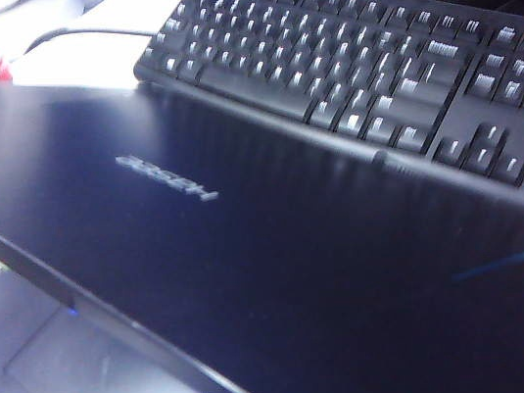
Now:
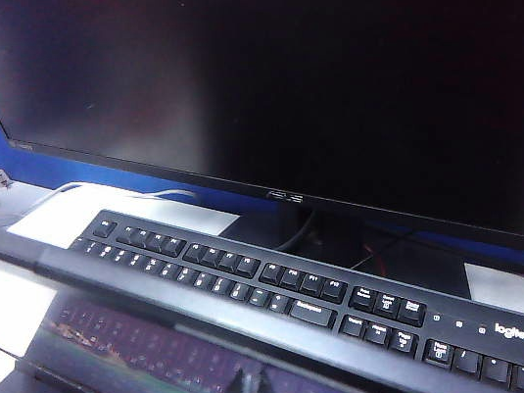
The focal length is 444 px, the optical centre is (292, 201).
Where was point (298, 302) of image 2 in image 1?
[431, 42]
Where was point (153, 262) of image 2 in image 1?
[270, 9]
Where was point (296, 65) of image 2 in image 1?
out of view
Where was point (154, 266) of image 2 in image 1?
[272, 12]
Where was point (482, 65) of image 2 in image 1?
out of view
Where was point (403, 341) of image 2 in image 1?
out of view
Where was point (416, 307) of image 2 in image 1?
out of view
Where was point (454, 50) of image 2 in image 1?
out of view
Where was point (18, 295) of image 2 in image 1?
[134, 49]
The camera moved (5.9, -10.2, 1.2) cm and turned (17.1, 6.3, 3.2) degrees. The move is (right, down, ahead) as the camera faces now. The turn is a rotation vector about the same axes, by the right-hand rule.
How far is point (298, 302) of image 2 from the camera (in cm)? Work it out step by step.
In image 1: (431, 42)
Lens distortion: small
Corrected for the turn = (431, 42) rotated by (-17.1, -6.3, -3.2) degrees = (368, 178)
Shift in y = 178 - 302 = -124 px
Pixels from centre = 178 - 201 = -23 px
Depth = (focal length · move down - pixels from centre · move ahead) / shift = (444 · (-10.2) - (-23) · 1.2) / (-124) = (-4528.8 - (-27.6)) / (-124) = -4501.2 / (-124) = 36.3 cm
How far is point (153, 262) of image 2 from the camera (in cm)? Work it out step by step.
In image 1: (270, 9)
Lens distortion: small
Corrected for the turn = (270, 9) rotated by (-17.1, -6.3, -3.2) degrees = (217, 154)
Shift in y = 154 - 262 = -108 px
Pixels from centre = 154 - 201 = -47 px
Depth = (focal length · move down - pixels from centre · move ahead) / shift = (444 · (-10.2) - (-47) · 1.2) / (-108) = (-4528.8 - (-56.4)) / (-108) = -4472.4 / (-108) = 41.4 cm
